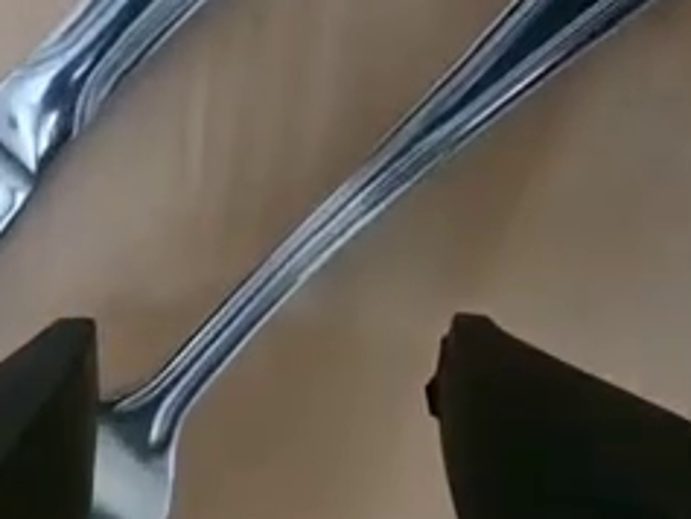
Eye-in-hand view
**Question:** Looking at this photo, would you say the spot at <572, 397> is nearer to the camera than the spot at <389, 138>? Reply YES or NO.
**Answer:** YES

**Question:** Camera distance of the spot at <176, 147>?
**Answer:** The spot at <176, 147> appears at a camera distance of 11.9cm.

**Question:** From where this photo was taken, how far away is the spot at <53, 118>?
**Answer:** From where the picture was taken, the spot at <53, 118> is about 11.8cm away.

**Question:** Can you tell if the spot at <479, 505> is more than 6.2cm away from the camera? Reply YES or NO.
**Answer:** YES

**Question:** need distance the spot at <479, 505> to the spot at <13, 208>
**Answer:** The Euclidean distance from the spot at <479, 505> to the spot at <13, 208> measures 7.1cm.

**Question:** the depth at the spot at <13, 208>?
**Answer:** The z-distance from the camera to the spot at <13, 208> is 12.4cm.

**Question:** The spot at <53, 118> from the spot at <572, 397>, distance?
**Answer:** From the spot at <53, 118> to the spot at <572, 397> it is 7.1cm.

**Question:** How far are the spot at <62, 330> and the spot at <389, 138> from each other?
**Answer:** Taking depth into account, the spot at <62, 330> and the spot at <389, 138> are 4.6cm apart.

